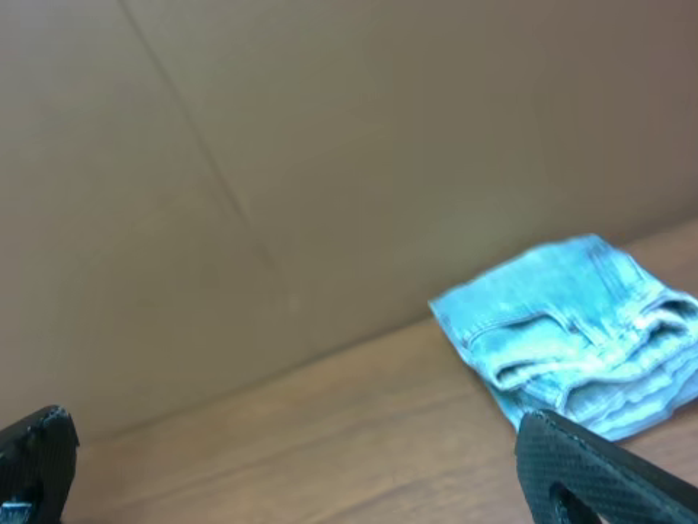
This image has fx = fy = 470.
What's the left-right separation from the fingertips to the denim at pixel (x=592, y=344)? In cm, please. No need to be exact. Don't use digits. Right by twenty-eight centimetres
Would the gripper still be short of the denim at pixel (x=592, y=344) after advancing 10 centimetres in the direction it points? Reply YES or NO. YES
